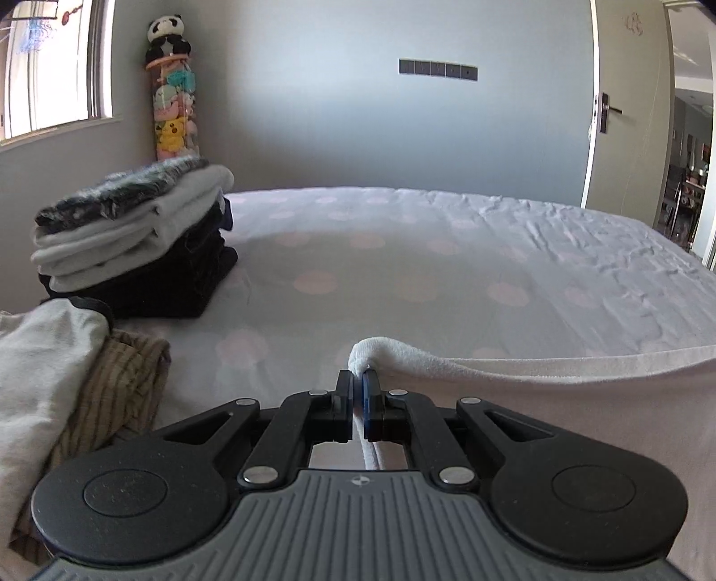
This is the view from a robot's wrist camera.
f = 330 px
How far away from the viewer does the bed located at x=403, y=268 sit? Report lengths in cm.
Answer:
57.4
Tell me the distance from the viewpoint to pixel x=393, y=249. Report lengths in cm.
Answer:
64.5
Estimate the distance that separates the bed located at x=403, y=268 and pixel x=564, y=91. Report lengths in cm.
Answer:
184.9
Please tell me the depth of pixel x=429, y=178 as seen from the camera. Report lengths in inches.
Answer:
71.7
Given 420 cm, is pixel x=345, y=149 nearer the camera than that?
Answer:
yes
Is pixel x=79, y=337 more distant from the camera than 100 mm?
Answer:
yes
